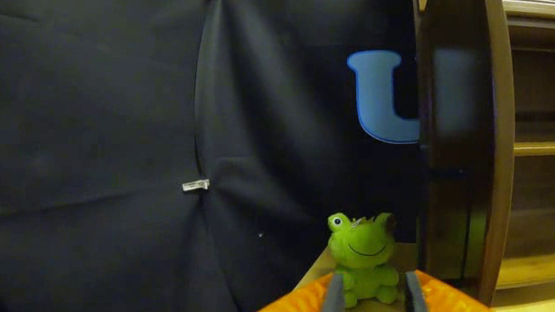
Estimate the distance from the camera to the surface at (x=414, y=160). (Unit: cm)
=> About 76.3cm.
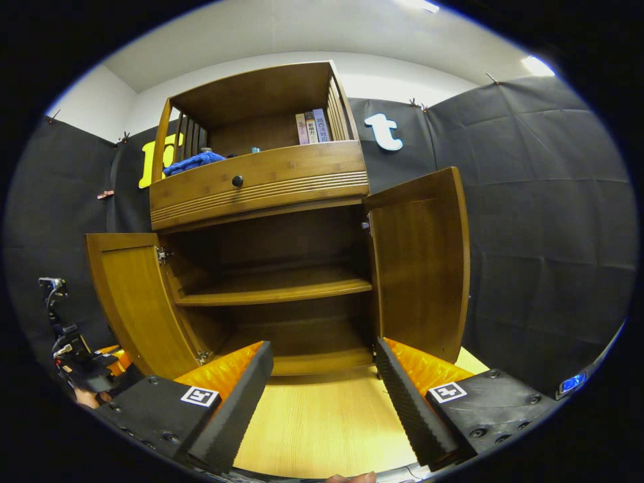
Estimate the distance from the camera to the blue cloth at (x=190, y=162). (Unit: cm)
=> About 45.9cm.
